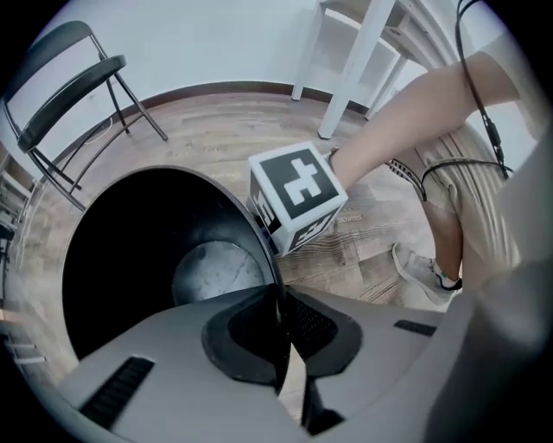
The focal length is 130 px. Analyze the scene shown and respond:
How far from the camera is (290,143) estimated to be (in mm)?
514

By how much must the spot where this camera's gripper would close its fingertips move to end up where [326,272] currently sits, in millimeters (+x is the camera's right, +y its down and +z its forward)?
(123, 82, 213)

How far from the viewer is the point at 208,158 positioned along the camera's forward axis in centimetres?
41.6

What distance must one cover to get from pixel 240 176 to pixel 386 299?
621 millimetres

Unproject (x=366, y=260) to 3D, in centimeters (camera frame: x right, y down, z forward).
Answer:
(28.1, 12.2, 35.4)

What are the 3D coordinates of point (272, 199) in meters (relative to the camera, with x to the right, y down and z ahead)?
(-0.003, -0.015, 0.091)

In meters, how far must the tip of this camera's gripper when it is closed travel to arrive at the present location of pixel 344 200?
0.087

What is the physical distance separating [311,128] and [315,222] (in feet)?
2.356

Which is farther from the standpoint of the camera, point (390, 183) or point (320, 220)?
point (390, 183)

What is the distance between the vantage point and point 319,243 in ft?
1.154

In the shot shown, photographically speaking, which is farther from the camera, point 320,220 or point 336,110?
point 336,110

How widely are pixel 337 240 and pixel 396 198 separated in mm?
457

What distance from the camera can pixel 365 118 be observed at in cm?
89.9

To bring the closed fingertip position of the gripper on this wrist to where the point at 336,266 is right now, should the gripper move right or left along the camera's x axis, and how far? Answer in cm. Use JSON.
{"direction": "right", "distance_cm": 15.7}

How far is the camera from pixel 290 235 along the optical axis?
95 millimetres

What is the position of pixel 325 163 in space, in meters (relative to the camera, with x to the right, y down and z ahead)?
(0.043, -0.052, 0.107)

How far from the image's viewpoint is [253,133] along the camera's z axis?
0.507 m

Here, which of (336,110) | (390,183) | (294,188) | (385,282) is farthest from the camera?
(390,183)

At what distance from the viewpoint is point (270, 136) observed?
514 mm

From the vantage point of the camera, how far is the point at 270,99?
0.711 m

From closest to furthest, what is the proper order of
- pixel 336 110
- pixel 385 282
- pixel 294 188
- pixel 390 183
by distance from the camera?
pixel 294 188, pixel 385 282, pixel 336 110, pixel 390 183

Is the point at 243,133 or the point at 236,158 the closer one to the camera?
the point at 236,158

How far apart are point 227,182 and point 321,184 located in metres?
0.357

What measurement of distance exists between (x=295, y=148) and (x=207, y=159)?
0.437m

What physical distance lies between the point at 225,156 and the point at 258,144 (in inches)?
5.53

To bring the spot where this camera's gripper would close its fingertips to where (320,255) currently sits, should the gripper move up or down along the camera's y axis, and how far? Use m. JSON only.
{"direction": "down", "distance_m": 0.040}

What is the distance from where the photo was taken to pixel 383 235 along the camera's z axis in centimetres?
40.1
